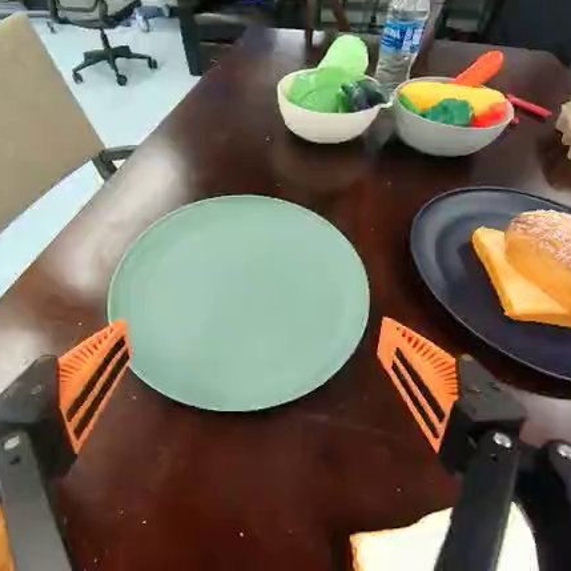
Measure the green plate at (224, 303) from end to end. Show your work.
Physical size ≈ 25.1 cm
Edge pixels: (108, 303), (368, 303)
Size in the image = 368 - 108 = 260 px
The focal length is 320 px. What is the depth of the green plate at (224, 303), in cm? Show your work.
Depth = focal length × physical size / size in the image = 320 × 25.1 / 260 = 30.9 cm
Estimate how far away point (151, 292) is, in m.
0.326
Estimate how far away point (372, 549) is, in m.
0.190
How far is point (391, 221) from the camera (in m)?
0.398
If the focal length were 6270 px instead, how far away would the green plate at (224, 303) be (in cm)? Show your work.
Depth = focal length × physical size / size in the image = 6270 × 25.1 / 260 = 605.3 cm
